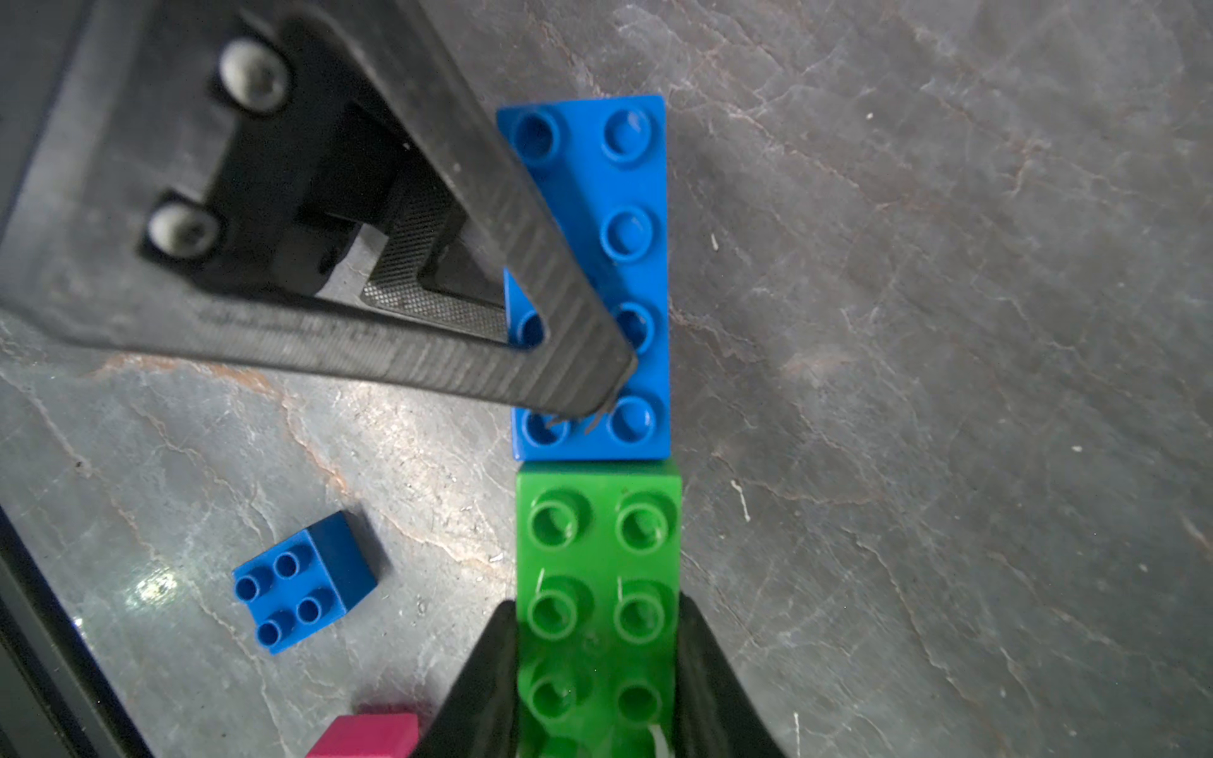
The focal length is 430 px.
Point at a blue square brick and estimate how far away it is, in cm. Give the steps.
Location: (301, 585)
Edges: (281, 543), (327, 625)
Apparent size = √((327 - 281)² + (625 - 543)²) = 94 px
Real size ≈ 3.1 cm
Depth = focal length · real size / apparent size = 430 · 3.1 / 94 = 14.2 cm
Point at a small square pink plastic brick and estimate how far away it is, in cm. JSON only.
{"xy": [373, 735], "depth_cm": 15.2}
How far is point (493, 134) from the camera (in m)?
0.062
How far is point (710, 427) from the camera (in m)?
0.161
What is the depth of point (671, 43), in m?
0.161
